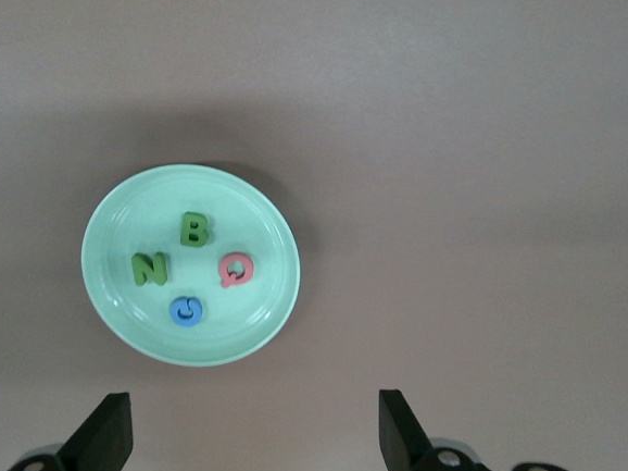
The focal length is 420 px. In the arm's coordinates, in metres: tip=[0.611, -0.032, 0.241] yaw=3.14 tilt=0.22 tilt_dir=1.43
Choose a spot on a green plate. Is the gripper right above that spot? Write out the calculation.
Green plate: at (139, 221)
Going straight down, the gripper lands at: (275, 227)
Error right in the picture ≈ -0.126 m
Error up in the picture ≈ 0.007 m
Picture right, in the arm's axes = (cos(yaw), sin(yaw)) = (cos(3.14), sin(3.14)) = (-1.000, 0.002)
Picture up, in the arm's axes = (-sin(yaw), cos(yaw)) = (-0.002, -1.000)
Move = error right × picture right + error up × picture up = -0.126 × (-1.000, 0.002) + 0.007 × (-0.002, -1.000) = (0.126, -0.007) m
Goal = tip + move = (0.611, -0.032) + (0.126, -0.007) = (0.737, -0.039) m
Length of the move = √(0.126² + (-0.007)²) = 0.126 m
Lined up (within 0.02 m)? 0.126 ≥ 0.02, so no
